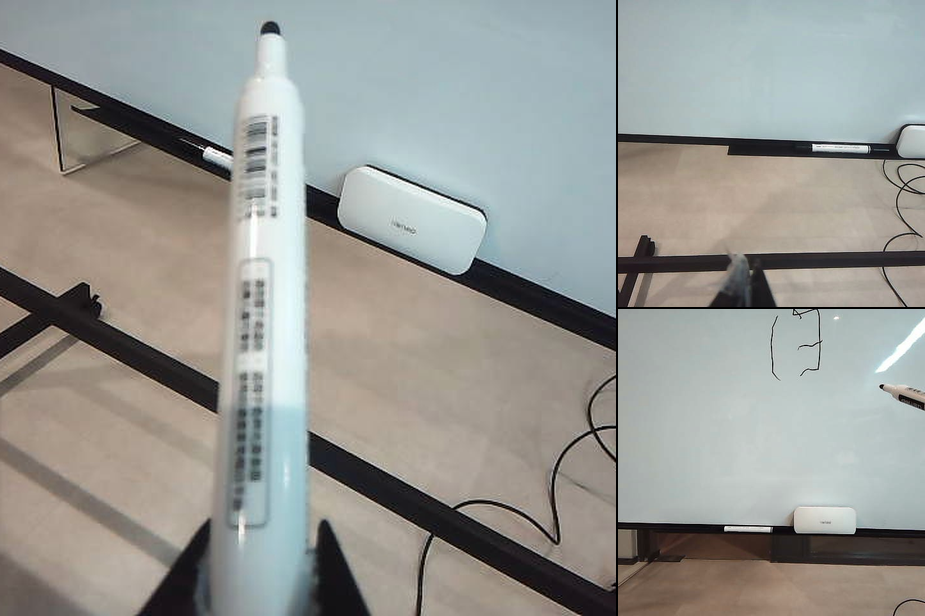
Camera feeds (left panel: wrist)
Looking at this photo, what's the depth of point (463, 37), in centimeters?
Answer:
43.5 cm
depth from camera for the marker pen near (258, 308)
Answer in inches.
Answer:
3.8 in
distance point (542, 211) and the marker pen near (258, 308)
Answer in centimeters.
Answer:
43.3 cm
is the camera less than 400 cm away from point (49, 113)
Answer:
Yes
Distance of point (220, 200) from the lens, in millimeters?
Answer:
1852 mm
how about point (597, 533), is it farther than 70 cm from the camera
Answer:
Yes
